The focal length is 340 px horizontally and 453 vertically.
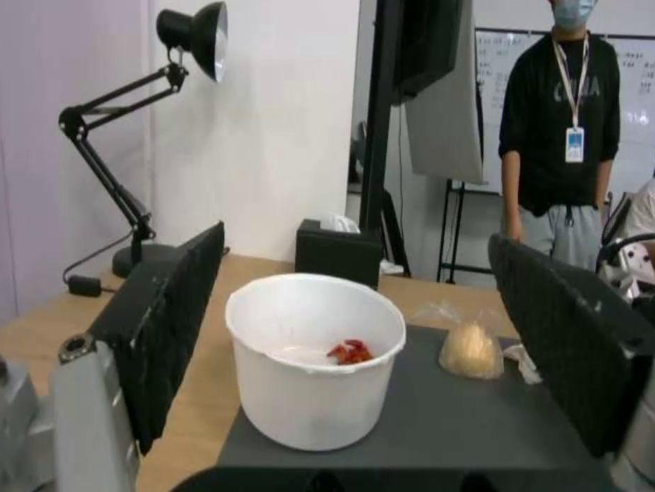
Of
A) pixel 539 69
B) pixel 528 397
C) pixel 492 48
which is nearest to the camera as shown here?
pixel 528 397

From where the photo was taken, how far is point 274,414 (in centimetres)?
38.7

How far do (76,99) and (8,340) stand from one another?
577mm

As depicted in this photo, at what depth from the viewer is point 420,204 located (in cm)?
288.3

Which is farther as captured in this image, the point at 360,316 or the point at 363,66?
the point at 363,66

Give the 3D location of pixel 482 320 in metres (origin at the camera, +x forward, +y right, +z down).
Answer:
(0.722, 0.329, 0.118)

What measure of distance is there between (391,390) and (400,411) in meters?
0.04

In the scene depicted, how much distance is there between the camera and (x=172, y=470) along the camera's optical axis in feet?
1.20

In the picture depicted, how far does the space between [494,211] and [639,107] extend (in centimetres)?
121.1

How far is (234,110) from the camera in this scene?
89.7cm

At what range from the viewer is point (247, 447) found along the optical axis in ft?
1.30

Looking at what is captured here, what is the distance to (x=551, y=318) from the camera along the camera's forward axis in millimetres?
102

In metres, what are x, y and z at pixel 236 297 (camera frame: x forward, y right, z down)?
(0.470, -0.125, 0.053)

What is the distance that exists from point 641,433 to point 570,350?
0.02 m

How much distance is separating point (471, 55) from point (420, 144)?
0.48 metres

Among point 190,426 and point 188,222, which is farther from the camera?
point 188,222

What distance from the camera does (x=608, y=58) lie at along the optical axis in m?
1.52

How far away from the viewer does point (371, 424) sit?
414mm

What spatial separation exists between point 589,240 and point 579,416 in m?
1.91

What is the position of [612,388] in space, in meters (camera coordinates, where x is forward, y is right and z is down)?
(0.083, 0.070, 0.026)

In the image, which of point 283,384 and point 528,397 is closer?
point 283,384

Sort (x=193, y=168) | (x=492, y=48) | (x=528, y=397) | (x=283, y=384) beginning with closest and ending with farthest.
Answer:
(x=283, y=384)
(x=528, y=397)
(x=193, y=168)
(x=492, y=48)

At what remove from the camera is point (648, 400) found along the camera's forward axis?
7.8 centimetres
